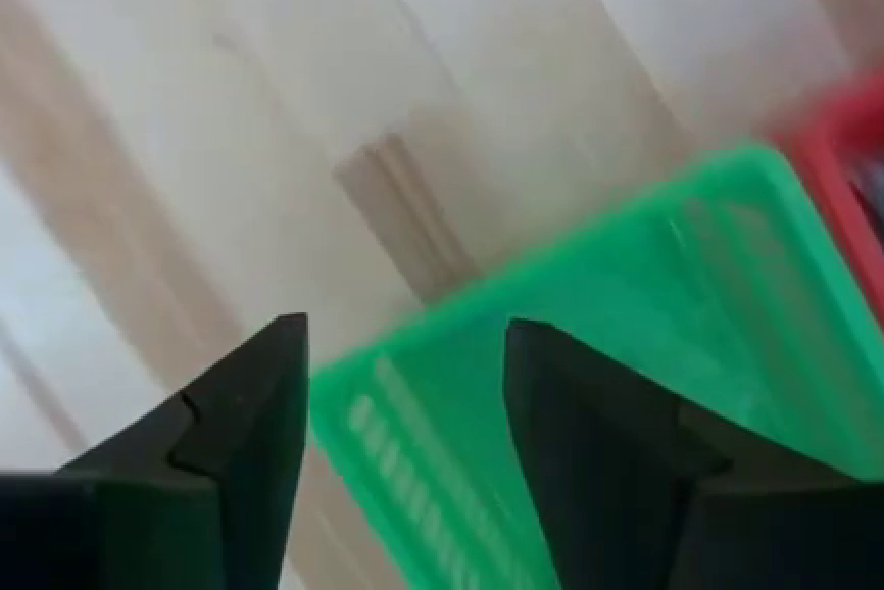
Relative to the gripper, the green plastic basket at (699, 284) is on the right.
Along the gripper's pointing direction, the green plastic basket lies ahead of the fingertips by 0.07 meters.
